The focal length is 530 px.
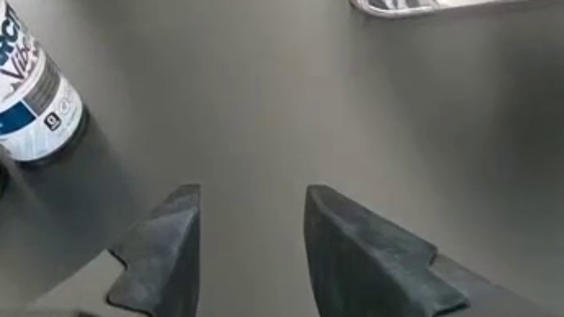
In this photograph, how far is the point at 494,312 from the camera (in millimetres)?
64

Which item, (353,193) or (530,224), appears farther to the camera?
(353,193)

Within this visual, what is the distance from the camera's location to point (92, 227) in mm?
269

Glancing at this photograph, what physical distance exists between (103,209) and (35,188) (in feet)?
0.167

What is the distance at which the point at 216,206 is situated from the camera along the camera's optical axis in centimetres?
26.3

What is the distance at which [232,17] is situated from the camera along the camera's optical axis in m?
0.333

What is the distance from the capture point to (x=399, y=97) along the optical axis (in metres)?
0.276

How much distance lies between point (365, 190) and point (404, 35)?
98 mm

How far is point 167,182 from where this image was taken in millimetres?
276

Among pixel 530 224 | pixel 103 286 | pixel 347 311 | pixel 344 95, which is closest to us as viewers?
pixel 103 286

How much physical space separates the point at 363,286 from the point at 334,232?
0.039 feet

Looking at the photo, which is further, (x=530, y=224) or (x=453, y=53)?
(x=453, y=53)

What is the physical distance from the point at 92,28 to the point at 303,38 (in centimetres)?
15.5

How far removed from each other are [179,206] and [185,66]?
239mm

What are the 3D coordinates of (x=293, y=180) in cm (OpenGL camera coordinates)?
(0.4, -1.0, -26.3)

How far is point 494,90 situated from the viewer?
10.58 inches

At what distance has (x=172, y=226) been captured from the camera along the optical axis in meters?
0.082

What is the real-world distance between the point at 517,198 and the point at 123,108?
21.0 centimetres

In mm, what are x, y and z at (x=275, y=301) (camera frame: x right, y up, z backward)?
(-4, -61, -234)

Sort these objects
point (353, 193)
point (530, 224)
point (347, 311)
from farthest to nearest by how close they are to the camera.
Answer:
point (353, 193) > point (530, 224) > point (347, 311)

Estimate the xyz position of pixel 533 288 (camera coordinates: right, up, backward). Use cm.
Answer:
(9.3, -4.8, -22.0)

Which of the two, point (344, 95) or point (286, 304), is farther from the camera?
point (344, 95)

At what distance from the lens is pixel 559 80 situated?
26.5cm
